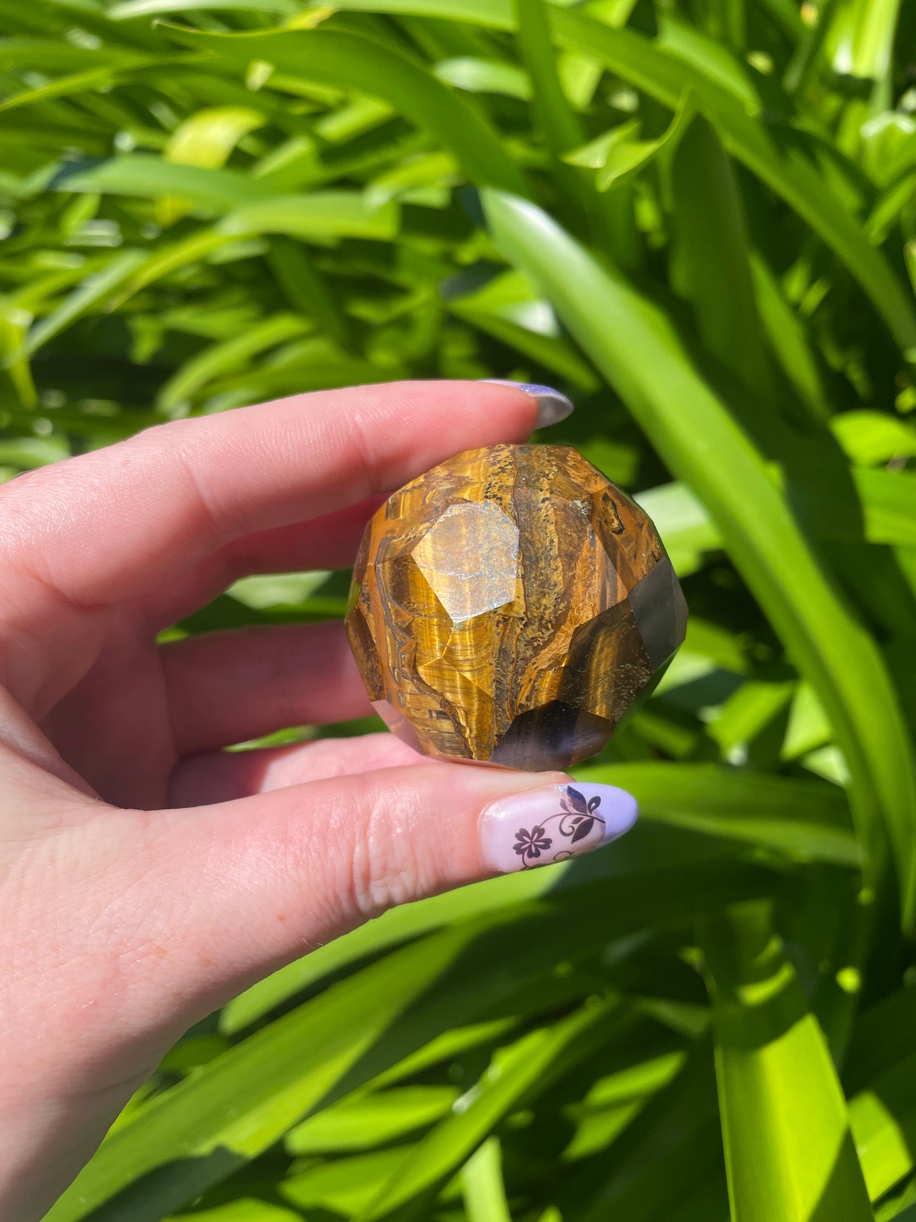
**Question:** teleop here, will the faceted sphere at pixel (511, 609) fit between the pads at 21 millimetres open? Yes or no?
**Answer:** no

